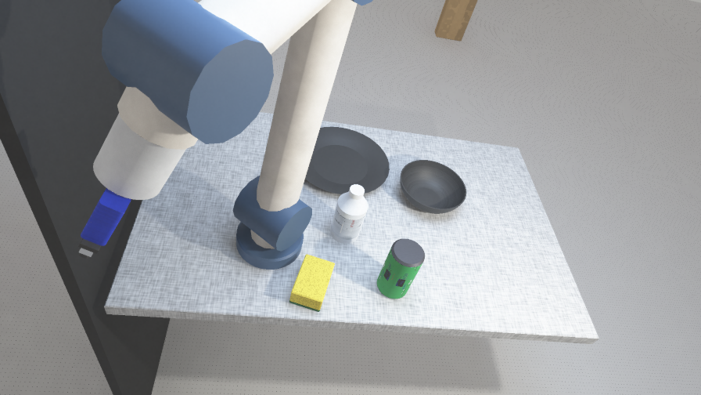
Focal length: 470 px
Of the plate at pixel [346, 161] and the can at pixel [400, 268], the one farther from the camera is the plate.
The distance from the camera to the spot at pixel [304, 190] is 1098 millimeters.
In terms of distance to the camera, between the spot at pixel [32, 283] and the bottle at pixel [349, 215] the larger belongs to the spot at pixel [32, 283].
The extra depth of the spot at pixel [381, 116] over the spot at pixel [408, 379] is 1008 millimeters.
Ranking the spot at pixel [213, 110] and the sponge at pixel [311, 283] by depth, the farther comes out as the sponge at pixel [311, 283].
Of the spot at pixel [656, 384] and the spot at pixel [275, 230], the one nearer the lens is the spot at pixel [275, 230].
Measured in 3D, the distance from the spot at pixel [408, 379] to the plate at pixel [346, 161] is 862 millimeters.
